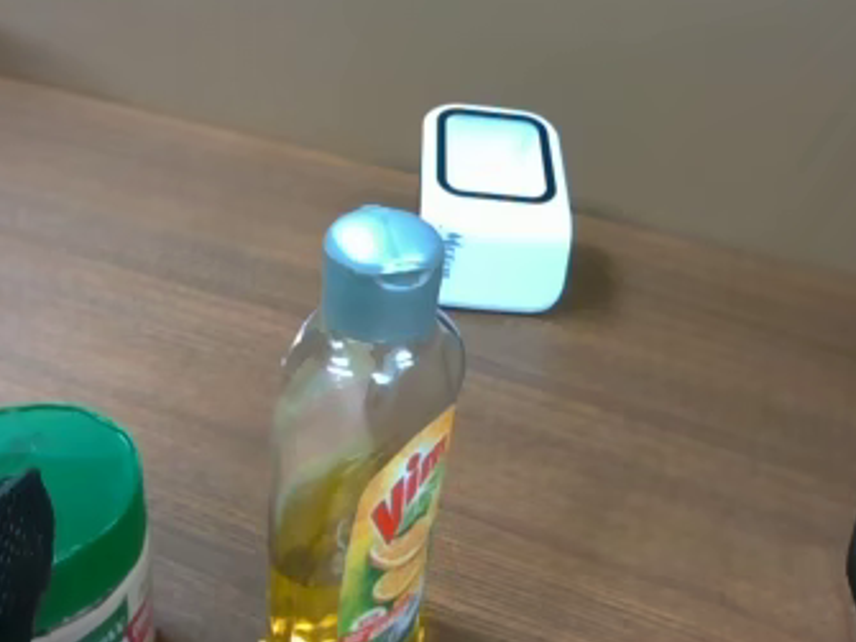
How far across, left or right, is the bottle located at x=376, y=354 from the jaws (mm)? Count left as positive. Answer: 20
From the fingertips, how far forward (along the gripper axis) is the bottle (mm)? Answer: 104
